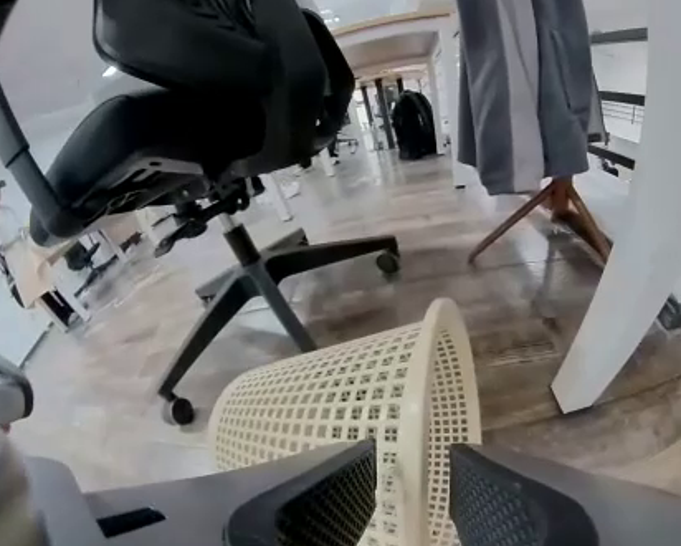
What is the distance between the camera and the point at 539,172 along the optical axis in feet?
1.07

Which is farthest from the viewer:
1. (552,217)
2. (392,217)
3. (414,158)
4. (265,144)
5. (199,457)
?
(414,158)

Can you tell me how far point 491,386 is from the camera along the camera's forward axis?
0.31 meters

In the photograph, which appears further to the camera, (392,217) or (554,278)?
(392,217)

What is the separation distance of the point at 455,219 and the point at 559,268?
41.7 cm

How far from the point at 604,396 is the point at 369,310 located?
492 mm

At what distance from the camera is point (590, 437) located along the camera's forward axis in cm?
17.4

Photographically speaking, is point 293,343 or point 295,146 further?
point 293,343

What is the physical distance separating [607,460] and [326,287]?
0.71 metres

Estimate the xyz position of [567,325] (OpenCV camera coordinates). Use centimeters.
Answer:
(42.1, 8.3, 33.1)

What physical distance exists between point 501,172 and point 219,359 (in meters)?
0.75

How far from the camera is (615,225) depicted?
392mm

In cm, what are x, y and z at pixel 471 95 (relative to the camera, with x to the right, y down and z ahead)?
(21.0, -33.3, 37.0)

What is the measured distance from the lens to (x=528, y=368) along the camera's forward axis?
0.30m

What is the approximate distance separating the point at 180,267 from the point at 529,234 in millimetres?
1689

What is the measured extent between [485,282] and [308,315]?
43.9cm

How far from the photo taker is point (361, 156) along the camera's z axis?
251.5 cm

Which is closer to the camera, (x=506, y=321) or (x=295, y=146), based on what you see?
(x=295, y=146)

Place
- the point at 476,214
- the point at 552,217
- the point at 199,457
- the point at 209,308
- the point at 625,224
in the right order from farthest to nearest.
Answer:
the point at 476,214 → the point at 552,217 → the point at 209,308 → the point at 199,457 → the point at 625,224

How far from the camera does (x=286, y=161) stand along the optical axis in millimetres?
338

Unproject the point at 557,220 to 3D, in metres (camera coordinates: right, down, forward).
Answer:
(0.675, -0.203, 0.605)

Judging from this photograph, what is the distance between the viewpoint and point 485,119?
35.6cm

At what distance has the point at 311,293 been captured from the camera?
2.298 ft
